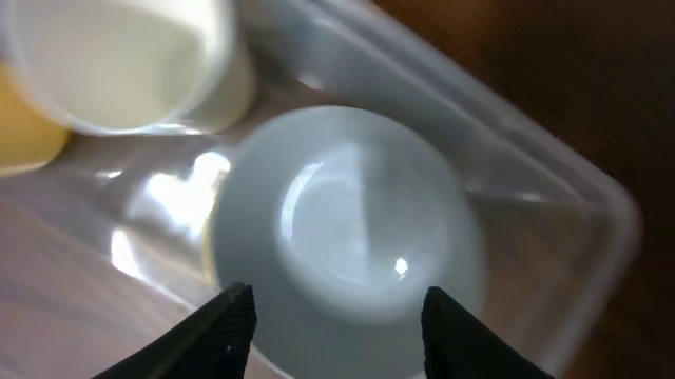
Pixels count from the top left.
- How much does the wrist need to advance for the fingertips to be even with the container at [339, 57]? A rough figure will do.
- It's 15 centimetres.
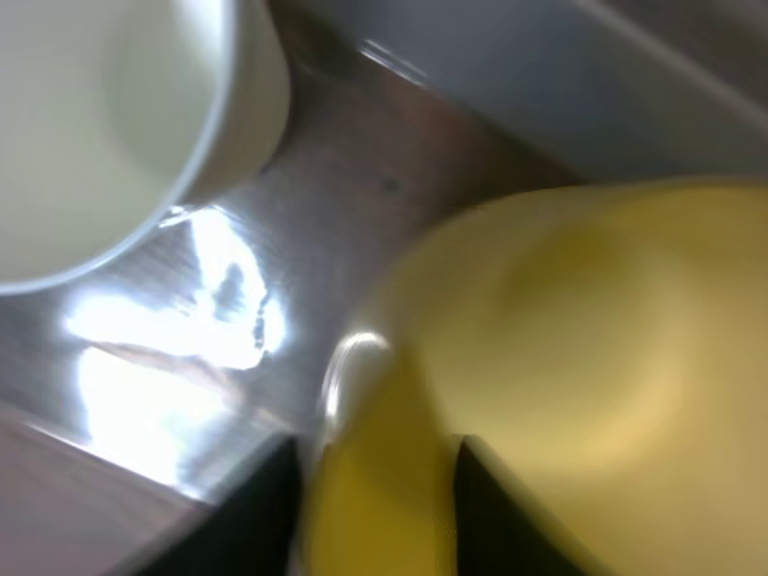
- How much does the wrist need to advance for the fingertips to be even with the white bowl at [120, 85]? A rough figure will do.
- It's 9 centimetres.
